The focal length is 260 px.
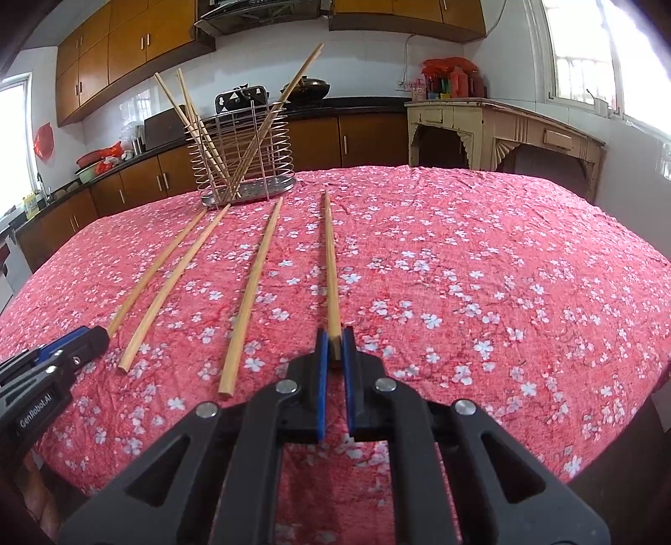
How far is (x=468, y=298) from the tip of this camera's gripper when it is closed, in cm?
9.1

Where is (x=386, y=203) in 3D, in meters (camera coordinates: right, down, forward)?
(0.061, -0.082, 0.292)

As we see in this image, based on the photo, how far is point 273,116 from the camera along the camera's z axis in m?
0.290

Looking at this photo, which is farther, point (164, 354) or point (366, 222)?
point (366, 222)

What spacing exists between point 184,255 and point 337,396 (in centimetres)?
20.5

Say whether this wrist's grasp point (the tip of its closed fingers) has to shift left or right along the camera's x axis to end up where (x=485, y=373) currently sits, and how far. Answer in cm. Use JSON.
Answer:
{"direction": "right", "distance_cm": 7.5}

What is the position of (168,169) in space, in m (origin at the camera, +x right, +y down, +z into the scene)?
(-1.045, -0.649, 1.276)

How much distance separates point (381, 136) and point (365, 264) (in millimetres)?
1396

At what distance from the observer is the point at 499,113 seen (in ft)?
1.837

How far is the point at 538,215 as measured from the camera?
10.35 inches

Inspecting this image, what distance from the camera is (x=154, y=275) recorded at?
0.200m

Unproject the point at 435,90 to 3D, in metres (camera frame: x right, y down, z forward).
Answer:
(0.763, -1.387, 1.485)

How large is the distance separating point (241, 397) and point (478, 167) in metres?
0.864

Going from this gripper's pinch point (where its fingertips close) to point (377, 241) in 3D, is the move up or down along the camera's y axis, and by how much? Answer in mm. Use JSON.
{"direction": "up", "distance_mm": 64}

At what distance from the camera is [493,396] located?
3.75 inches

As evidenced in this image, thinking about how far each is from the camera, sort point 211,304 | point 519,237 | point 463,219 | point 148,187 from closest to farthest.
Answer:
point 211,304 → point 519,237 → point 463,219 → point 148,187

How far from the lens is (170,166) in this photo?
4.147ft

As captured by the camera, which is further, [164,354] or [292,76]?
[292,76]

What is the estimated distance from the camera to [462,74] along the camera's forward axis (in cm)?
120.6

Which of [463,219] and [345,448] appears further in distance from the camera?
[463,219]

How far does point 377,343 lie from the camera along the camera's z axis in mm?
131

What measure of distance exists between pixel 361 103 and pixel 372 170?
165.2 centimetres

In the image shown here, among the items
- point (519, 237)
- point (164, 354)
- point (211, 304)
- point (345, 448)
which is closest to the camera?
point (345, 448)

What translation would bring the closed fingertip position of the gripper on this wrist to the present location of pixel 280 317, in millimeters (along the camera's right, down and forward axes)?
(-34, -10, 21)

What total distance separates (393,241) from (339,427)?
15.9 centimetres

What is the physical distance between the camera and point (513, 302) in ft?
0.469

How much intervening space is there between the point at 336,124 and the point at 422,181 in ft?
3.724
